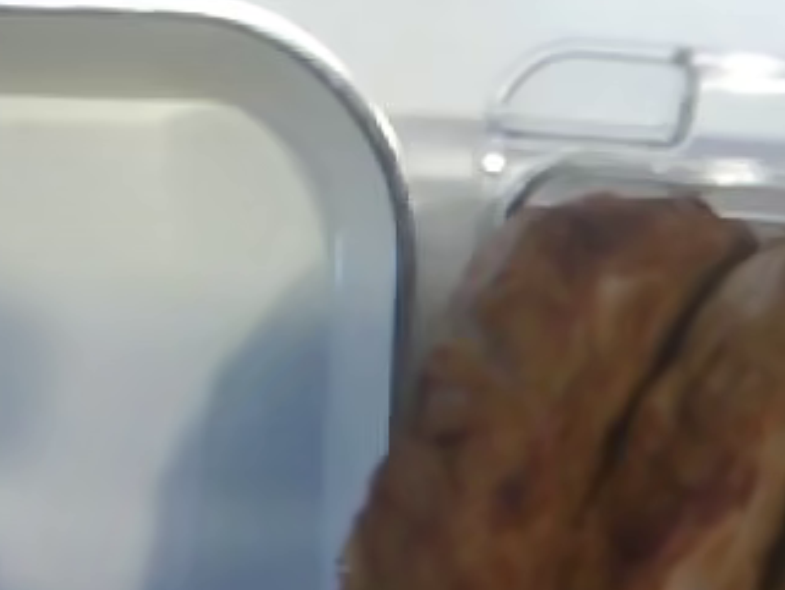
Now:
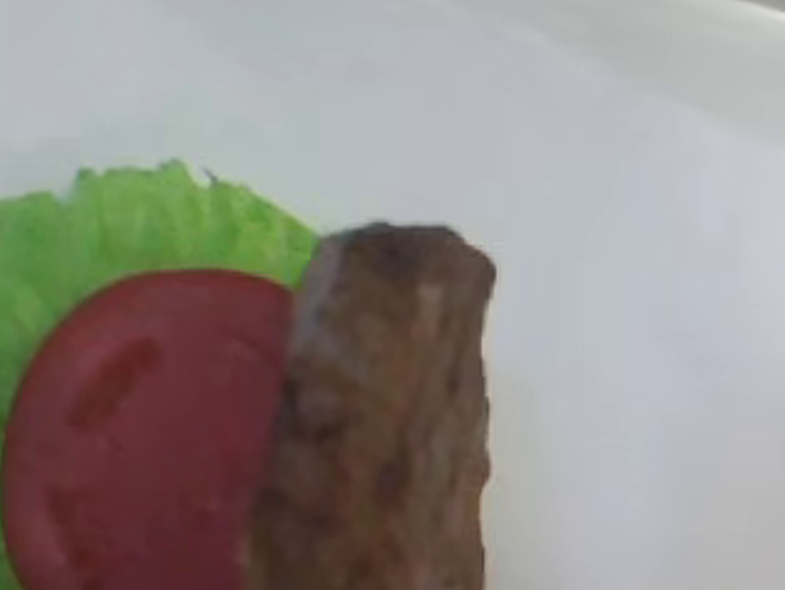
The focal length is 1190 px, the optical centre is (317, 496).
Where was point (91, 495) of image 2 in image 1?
out of view
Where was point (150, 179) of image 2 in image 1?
out of view
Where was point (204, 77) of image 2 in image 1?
out of view
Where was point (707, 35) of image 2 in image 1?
out of view
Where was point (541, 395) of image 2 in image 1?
out of view
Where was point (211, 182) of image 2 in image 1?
out of view
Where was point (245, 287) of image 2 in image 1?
out of view
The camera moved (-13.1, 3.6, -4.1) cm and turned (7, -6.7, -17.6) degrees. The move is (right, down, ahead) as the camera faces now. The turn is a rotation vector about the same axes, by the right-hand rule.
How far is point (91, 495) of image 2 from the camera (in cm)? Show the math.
In image 1: out of view, so can't triangulate
Depth by eye ≈ 22.5 cm
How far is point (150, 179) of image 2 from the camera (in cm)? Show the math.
In image 1: out of view, so can't triangulate
Depth by eye ≈ 22.8 cm
